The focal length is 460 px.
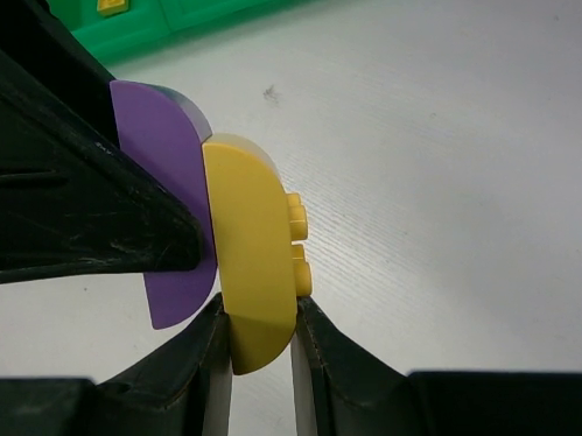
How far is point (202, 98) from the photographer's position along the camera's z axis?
432mm

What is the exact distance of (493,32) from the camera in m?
0.399

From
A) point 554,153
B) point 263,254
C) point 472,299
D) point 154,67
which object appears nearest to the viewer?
point 263,254

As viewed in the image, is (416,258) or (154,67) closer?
(416,258)

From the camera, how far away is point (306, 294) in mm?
128

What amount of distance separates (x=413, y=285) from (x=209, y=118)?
0.232m

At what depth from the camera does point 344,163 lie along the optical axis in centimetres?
38.0

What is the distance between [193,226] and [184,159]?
18 millimetres

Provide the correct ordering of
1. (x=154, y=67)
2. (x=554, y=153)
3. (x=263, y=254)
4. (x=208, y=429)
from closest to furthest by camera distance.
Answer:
(x=208, y=429) < (x=263, y=254) < (x=554, y=153) < (x=154, y=67)

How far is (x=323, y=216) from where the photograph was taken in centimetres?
36.6

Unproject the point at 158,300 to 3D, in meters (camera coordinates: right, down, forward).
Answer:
(-0.036, 0.022, 0.121)

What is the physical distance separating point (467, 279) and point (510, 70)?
17.8 centimetres

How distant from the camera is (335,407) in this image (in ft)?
0.202

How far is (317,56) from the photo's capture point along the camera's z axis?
16.70 inches

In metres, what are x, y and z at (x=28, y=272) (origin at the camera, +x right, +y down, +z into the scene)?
(-0.062, 0.013, 0.104)

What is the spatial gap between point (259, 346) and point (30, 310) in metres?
0.343

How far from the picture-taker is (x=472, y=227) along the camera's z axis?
34.2 cm

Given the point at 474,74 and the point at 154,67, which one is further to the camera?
the point at 154,67

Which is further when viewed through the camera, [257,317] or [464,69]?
[464,69]

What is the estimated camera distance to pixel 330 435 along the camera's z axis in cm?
6.3

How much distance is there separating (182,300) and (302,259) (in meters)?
0.034

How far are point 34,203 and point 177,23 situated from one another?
377mm

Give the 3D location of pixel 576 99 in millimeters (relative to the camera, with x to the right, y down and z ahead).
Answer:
(216, -90, 364)
